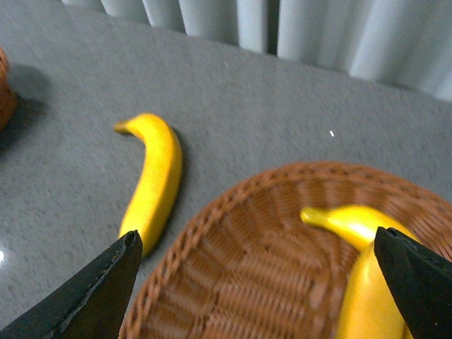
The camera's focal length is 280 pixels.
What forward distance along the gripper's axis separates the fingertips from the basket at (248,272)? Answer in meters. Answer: 0.10 meters
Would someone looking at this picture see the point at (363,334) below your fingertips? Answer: yes
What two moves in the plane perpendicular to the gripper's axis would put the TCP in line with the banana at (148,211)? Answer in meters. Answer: left 0.08 meters, down 0.10 meters
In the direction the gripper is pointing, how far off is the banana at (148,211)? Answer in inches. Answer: 6 inches
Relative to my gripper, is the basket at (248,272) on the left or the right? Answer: right
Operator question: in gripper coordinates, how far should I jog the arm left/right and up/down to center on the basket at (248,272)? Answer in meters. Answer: right 0.01 meters, down 0.14 meters
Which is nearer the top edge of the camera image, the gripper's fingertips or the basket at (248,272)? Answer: the gripper's fingertips
